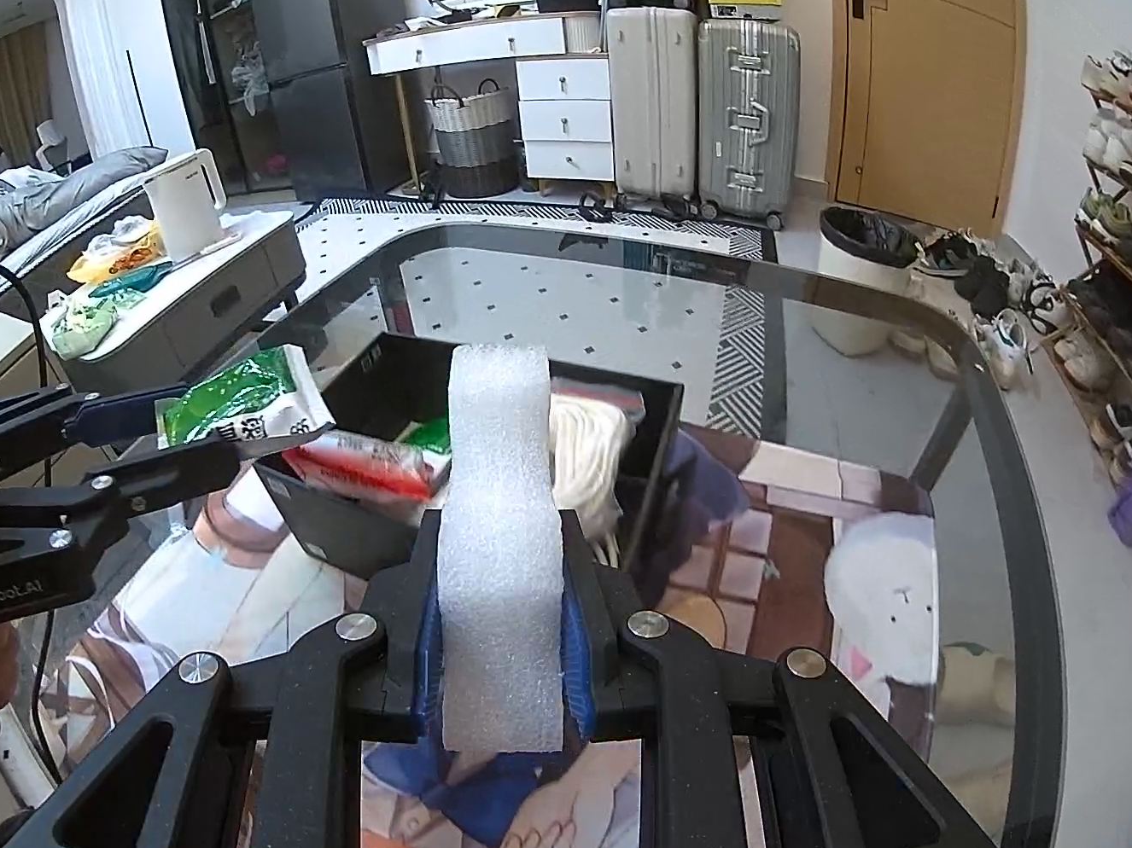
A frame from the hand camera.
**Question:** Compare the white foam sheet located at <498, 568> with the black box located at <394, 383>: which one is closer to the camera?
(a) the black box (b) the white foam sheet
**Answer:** (b)

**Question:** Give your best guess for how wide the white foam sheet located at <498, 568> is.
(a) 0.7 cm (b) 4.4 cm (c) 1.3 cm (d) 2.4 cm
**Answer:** (d)

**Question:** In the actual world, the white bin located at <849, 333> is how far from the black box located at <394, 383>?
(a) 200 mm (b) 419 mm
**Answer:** (b)

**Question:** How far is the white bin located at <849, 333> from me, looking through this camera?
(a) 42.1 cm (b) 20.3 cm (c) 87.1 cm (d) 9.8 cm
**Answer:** (a)

